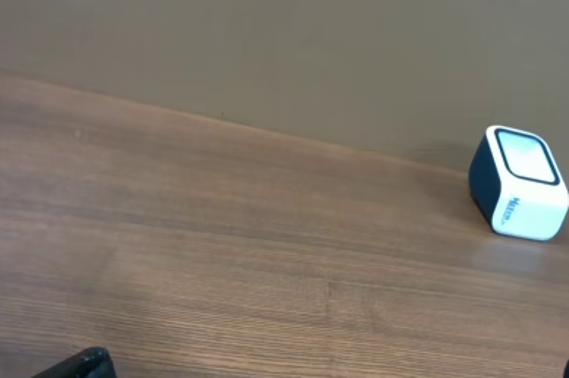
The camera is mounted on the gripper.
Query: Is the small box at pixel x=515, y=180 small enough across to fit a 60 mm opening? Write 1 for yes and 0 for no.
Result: 0
